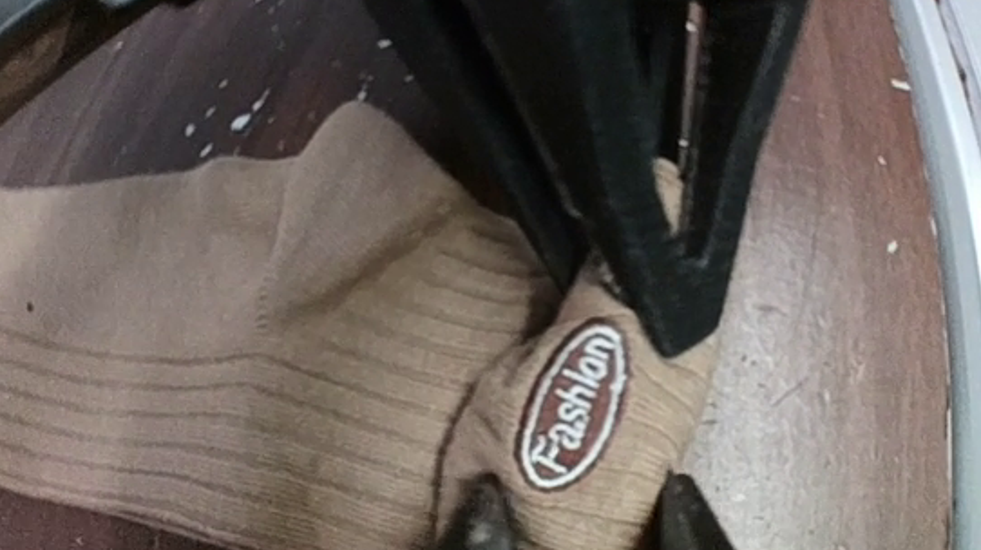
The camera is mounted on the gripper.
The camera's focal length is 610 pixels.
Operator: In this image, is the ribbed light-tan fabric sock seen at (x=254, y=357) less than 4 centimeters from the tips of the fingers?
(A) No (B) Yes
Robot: A
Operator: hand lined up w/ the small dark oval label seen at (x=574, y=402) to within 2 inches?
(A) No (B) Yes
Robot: B
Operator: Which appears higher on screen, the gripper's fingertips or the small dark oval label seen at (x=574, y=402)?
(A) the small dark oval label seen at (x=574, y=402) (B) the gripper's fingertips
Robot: A
